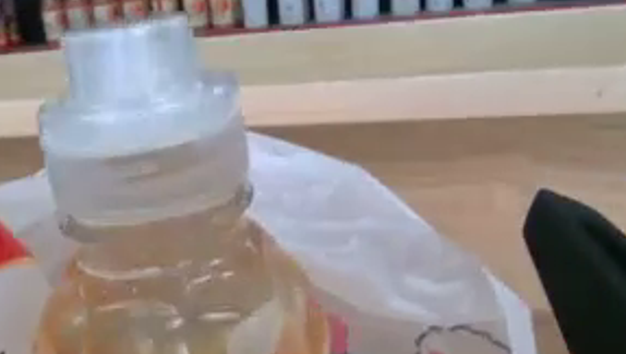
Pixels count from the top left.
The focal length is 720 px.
Report the depth value at the surface at column 596, row 298. I need it in centimeters. Number only.
Answer: 11.1
How far does the surface at column 502, row 60 lie from the point of view of this shot, in centimeters? Number only.
Answer: 31.2
The surface at column 140, row 105: more than 5 centimeters from the lens or not?
Answer: yes
Can you tell how far the surface at column 500, row 217 is from the camera, in centimeters? Number only.
Answer: 40.2
What is the true 3D distance from the surface at column 470, row 280 to the surface at column 140, row 92, in centimeters? Number only.
Answer: 13.1
Is the distance from the camera to the surface at column 470, row 280 smaller than the distance from the camera to the surface at column 140, row 92?
Answer: no
40 centimeters: is the surface at column 323, row 269 farther than that from the camera?
Answer: no
Distance of the surface at column 323, row 269 relative to the surface at column 502, row 60, in centimeters? Number only.
Answer: 13.4
